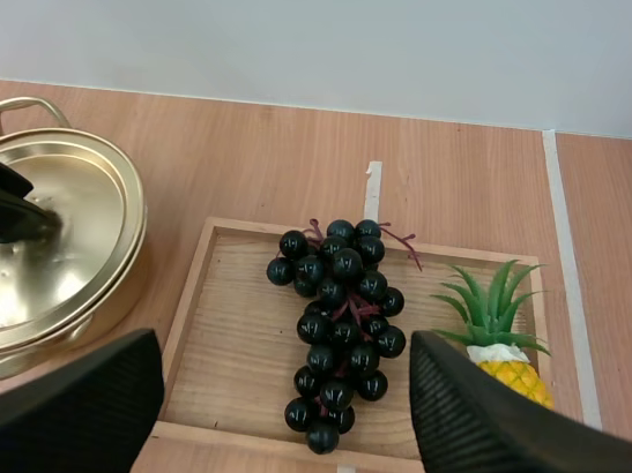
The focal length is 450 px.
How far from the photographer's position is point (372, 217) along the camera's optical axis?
1.253 feet

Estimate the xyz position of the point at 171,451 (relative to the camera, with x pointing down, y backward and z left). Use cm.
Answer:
(14.3, -30.2, 9.6)

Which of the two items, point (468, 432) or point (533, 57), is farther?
point (533, 57)

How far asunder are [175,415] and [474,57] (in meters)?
0.356

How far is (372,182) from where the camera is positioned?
0.398 m

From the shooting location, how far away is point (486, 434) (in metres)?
0.069

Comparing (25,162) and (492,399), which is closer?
(492,399)

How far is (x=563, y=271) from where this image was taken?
350 mm

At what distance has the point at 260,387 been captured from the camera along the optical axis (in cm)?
31.1

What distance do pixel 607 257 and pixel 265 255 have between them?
279 millimetres

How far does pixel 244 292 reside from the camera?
1.130ft

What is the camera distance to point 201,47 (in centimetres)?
39.9

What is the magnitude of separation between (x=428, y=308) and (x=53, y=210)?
0.271 metres

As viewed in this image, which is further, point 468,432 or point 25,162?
point 25,162

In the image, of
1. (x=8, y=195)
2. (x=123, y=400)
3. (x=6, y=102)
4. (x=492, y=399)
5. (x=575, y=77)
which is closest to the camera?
(x=492, y=399)

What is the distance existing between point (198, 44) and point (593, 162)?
375 mm

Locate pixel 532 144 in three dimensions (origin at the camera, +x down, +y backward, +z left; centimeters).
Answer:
(-8.7, -41.2, -20.4)

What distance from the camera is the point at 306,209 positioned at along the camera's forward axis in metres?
0.388

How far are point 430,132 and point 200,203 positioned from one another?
22.4 centimetres

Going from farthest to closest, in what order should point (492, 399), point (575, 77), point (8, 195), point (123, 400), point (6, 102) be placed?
point (575, 77) > point (6, 102) > point (8, 195) > point (123, 400) > point (492, 399)

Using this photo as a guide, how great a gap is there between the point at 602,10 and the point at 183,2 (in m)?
0.321

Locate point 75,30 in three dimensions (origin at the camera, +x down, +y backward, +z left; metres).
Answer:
(-0.185, -0.404, 0.215)

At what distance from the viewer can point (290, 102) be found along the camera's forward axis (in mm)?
442
